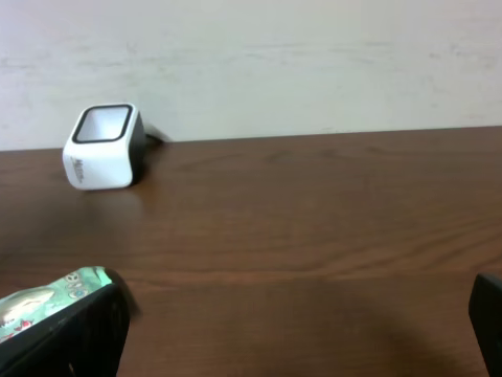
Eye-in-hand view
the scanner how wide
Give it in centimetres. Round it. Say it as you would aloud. ten centimetres
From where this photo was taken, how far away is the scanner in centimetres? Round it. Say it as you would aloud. forty-six centimetres
